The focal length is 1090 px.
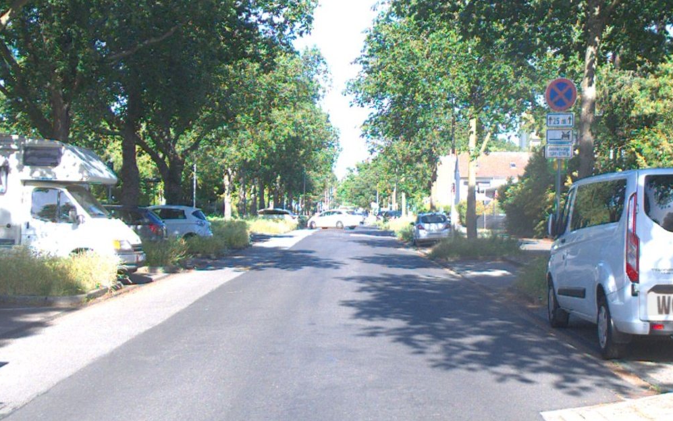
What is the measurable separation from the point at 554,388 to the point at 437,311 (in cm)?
756

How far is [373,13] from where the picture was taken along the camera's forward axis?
3683 cm

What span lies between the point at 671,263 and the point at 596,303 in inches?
69.0

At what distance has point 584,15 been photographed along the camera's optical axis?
21727 mm

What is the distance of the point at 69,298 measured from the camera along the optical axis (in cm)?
1777

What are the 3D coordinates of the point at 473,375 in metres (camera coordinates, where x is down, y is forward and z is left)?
(1.51, 10.44, -1.32)

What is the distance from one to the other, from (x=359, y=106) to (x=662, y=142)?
23.0 m

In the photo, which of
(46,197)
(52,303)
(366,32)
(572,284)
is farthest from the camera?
(366,32)

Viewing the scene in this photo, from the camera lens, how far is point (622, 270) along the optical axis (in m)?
11.4

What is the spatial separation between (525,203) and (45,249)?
4003cm

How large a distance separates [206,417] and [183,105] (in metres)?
28.4

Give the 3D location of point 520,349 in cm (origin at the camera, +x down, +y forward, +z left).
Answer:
(157, 1289, -218)

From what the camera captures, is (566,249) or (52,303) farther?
(52,303)

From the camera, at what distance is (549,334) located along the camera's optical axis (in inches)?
580

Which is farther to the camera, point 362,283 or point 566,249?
point 362,283

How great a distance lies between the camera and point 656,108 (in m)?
37.1

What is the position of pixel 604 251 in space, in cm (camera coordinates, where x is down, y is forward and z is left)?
(44, 1215, -301)

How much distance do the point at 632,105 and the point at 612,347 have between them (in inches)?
1106

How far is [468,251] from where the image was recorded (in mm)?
35715

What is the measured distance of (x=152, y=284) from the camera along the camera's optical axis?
77.4 ft

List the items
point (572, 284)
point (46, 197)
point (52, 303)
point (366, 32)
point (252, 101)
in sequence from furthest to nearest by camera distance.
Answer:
point (252, 101)
point (366, 32)
point (46, 197)
point (52, 303)
point (572, 284)

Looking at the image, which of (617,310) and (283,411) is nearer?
(283,411)

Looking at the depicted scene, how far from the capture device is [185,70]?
102 ft
